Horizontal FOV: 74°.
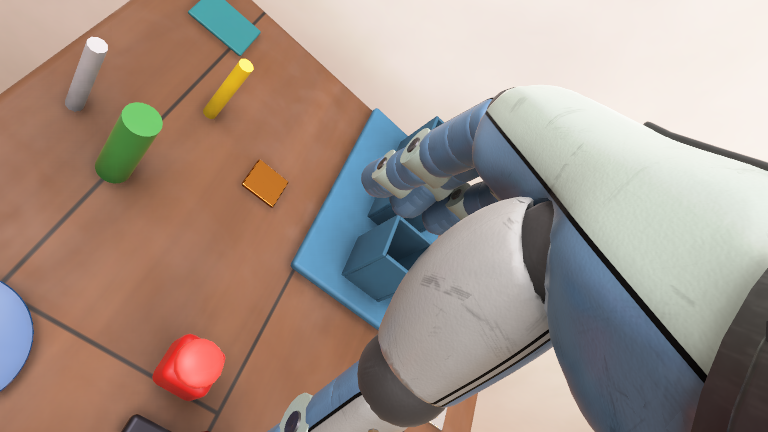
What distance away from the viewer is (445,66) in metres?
0.597

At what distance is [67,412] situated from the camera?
0.815 feet

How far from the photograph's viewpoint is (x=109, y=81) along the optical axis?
0.324m

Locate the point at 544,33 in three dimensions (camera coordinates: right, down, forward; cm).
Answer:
(16.9, -19.2, 53.4)

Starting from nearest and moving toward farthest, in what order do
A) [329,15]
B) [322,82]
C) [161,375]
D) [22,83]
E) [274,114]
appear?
[161,375] → [22,83] → [274,114] → [322,82] → [329,15]

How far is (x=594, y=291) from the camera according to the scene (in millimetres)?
61

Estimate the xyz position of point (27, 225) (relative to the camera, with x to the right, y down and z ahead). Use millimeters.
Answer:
(-187, 5, 267)

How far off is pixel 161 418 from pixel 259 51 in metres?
0.282

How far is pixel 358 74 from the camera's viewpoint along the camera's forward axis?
0.643 metres

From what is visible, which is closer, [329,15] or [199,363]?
[199,363]

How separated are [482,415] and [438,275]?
1312 mm

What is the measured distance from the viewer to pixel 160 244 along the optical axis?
1.007ft

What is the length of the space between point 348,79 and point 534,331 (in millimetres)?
612

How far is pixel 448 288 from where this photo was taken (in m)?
0.080

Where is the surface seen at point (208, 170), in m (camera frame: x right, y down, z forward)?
(-0.119, -0.031, 0.346)

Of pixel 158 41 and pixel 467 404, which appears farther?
pixel 467 404

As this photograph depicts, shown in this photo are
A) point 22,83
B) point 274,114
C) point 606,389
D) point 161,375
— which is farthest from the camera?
point 274,114

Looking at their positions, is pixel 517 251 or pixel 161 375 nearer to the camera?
pixel 517 251

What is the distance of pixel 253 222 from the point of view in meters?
0.353

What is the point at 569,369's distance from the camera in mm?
68

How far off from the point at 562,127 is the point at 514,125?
0.013 meters

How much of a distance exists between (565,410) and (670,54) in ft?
2.820

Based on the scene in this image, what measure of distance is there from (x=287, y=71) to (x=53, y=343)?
0.266 metres
